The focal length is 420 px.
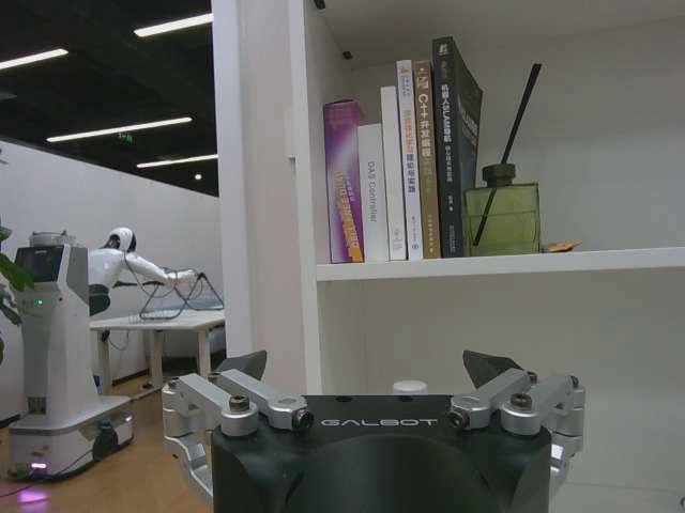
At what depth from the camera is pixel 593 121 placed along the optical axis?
2.033ft

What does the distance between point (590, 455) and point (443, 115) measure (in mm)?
537

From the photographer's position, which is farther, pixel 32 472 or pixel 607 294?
pixel 32 472

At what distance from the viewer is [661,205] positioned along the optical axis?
0.599m

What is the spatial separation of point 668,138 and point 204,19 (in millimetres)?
4632

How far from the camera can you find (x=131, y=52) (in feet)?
14.874

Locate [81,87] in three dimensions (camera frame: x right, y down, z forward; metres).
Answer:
(-3.690, -2.460, 5.948)

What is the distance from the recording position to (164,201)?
15.680 ft

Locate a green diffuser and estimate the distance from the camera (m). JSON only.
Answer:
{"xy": [503, 214], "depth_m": 0.534}

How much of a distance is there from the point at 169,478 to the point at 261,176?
6.779ft

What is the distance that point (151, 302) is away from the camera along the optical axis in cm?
388.3

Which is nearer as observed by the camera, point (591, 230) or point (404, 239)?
point (404, 239)

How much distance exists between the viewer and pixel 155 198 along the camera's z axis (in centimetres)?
466.8

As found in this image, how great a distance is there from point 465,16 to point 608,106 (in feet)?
0.822

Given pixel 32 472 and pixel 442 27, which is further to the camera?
pixel 32 472

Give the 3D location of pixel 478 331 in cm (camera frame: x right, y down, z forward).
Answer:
(21.2, 11.1, 66.1)

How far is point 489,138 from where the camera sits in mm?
655

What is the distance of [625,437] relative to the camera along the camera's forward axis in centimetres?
61.1
